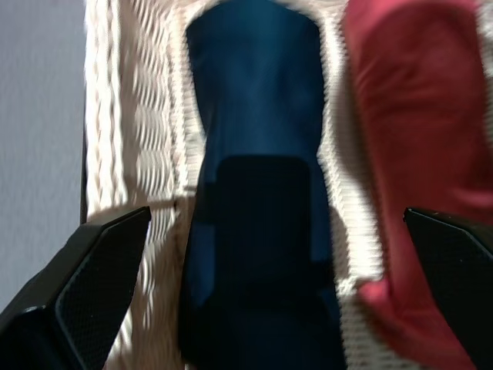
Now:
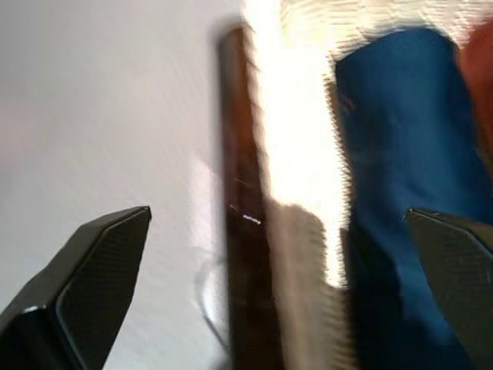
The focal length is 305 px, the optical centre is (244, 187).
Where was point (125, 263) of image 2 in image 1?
on the gripper
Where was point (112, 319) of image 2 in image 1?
on the gripper
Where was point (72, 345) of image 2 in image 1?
on the gripper
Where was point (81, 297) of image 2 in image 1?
on the gripper
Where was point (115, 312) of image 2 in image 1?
on the gripper
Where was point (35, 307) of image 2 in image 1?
on the gripper
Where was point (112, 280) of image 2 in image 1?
on the gripper
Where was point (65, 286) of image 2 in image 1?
on the gripper
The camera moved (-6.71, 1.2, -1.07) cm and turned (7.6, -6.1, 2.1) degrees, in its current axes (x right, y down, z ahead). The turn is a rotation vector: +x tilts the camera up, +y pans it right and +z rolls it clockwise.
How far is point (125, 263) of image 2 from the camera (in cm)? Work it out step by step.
In image 1: it moves with the camera, so can't triangulate
Depth ≈ 8.8 cm
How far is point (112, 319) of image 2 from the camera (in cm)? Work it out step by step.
In image 1: it moves with the camera, so can't triangulate
Depth ≈ 7.9 cm
